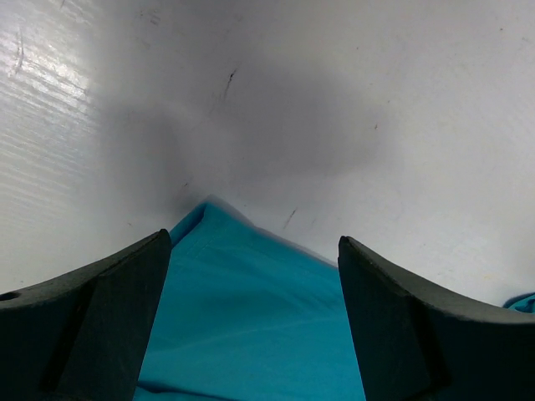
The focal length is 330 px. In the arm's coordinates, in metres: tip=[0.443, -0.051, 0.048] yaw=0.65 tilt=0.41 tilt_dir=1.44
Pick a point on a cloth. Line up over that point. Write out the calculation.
Cloth: pixel (252, 325)
Spot straight below the gripper: (237, 200)
Error right in the picture ≈ 0.007 m
Error up in the picture ≈ -0.117 m
Picture right, in the arm's axes = (cos(yaw), sin(yaw)) = (cos(0.65), sin(0.65)) = (0.796, 0.605)
Picture up, in the arm's axes = (-sin(yaw), cos(yaw)) = (-0.605, 0.796)
Move = error right × picture right + error up × picture up = 0.007 × (0.796, 0.605) + (-0.117) × (-0.605, 0.796) = (0.076, -0.089) m
Goal = tip + move = (0.443, -0.051) + (0.076, -0.089) = (0.519, -0.140) m
Length of the move = √(0.076² + (-0.089)²) = 0.117 m
Lined up to begin with (within 0.02 m)? 0.117 ≥ 0.02, so no
